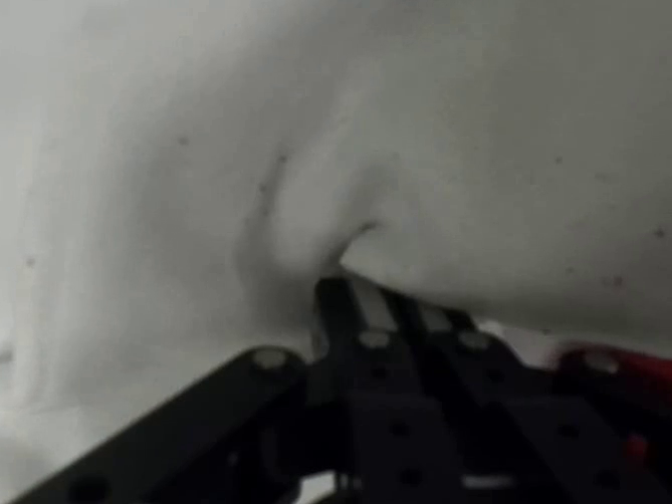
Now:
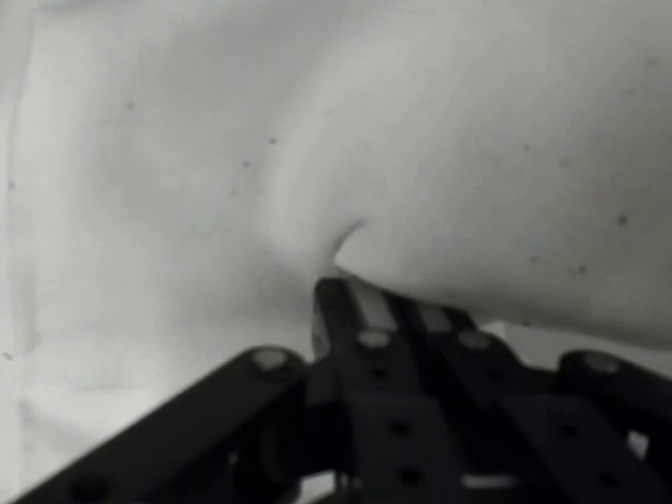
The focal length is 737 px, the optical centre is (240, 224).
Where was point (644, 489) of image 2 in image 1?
on the gripper
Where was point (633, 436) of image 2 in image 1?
on the gripper
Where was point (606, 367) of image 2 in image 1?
on the gripper
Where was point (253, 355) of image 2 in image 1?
on the gripper
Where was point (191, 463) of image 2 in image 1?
on the gripper
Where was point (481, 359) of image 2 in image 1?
on the gripper
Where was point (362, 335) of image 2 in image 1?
on the gripper
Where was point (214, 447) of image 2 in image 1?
on the gripper
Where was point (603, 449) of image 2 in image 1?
on the gripper
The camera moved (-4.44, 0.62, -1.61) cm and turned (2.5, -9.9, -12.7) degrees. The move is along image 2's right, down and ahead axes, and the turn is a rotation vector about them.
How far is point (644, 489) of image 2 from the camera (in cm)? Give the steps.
In image 1: it moves with the camera, so can't triangulate
Depth ≈ 8.8 cm
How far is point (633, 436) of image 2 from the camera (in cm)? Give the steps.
In image 1: it moves with the camera, so can't triangulate
Depth ≈ 11.5 cm
